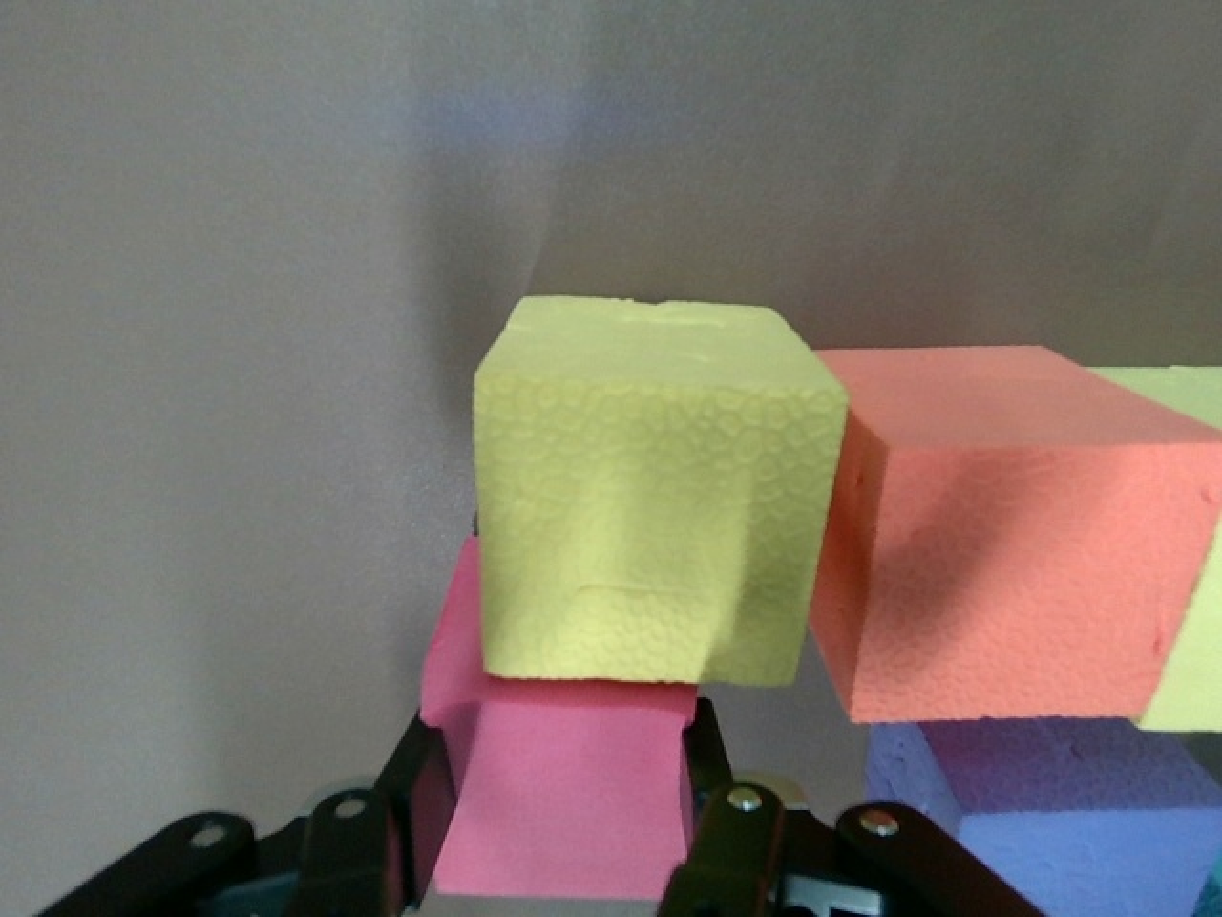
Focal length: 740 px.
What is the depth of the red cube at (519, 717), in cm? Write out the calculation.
True size ~ 5.1 cm
Endpoints: (420, 715), (687, 723)
Size in the image = sqrt((687 - 420)**2 + (723 - 715)**2) = 267 px
Distance from the camera = focal length * true size / size in the image = 740 * 5.1 / 267 = 14.1 cm
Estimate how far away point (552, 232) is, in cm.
16.5
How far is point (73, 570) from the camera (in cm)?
20.0
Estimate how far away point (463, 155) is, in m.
0.159
